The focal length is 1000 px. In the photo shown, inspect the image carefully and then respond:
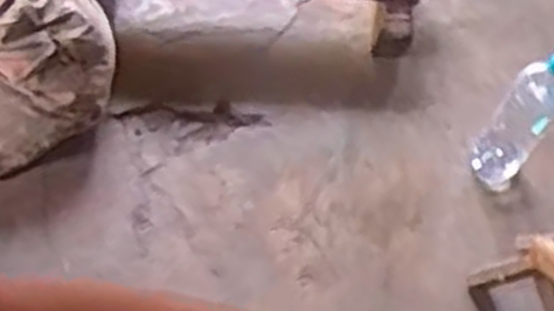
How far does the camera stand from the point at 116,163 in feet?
5.594

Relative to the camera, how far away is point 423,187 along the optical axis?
1.743 m

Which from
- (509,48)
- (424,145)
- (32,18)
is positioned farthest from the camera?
(509,48)

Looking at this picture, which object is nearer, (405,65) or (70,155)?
(70,155)

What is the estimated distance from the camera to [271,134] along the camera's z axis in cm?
179.1

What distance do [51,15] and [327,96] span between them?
59.0 cm

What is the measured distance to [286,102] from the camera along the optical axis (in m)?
1.948

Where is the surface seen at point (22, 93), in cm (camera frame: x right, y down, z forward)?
(-41.0, -9.9, 160.0)

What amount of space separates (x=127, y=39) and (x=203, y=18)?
0.488 feet

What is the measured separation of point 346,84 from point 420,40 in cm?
16.2

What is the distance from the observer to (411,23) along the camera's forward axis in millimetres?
1851

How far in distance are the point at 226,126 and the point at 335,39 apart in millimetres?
293

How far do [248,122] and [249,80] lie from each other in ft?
0.605

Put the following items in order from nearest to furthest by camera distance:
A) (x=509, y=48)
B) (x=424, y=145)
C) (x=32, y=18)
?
(x=32, y=18) < (x=424, y=145) < (x=509, y=48)

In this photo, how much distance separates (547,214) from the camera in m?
1.773

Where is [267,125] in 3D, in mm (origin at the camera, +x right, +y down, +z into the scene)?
(-17, -54, 1800)

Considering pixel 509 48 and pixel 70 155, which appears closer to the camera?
pixel 70 155

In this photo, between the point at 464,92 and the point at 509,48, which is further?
the point at 509,48

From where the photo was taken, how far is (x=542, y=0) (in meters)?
2.157

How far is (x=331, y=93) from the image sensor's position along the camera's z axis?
193.7 cm

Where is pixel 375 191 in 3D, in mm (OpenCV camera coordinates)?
(170, 61, 1746)

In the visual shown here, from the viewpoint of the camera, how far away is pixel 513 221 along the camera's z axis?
177.6cm

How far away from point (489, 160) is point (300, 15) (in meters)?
0.450
